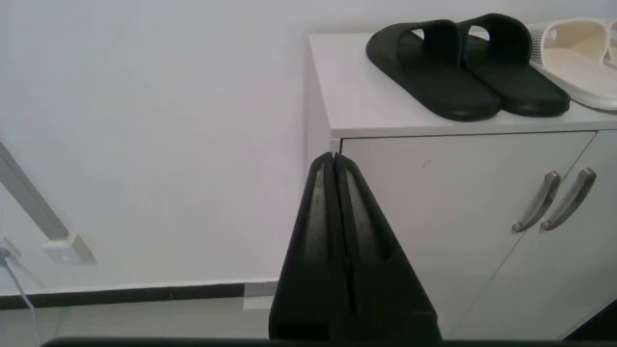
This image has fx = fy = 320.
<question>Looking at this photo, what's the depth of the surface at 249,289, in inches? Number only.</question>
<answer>32.8</answer>
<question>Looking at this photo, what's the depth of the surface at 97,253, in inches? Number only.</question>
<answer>27.9</answer>
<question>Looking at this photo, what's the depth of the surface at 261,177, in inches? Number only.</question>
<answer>23.7</answer>
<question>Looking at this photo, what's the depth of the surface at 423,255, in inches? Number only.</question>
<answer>14.2</answer>
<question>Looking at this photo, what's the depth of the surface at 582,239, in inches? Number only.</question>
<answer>14.9</answer>
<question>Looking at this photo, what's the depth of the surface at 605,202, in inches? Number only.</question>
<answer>13.2</answer>
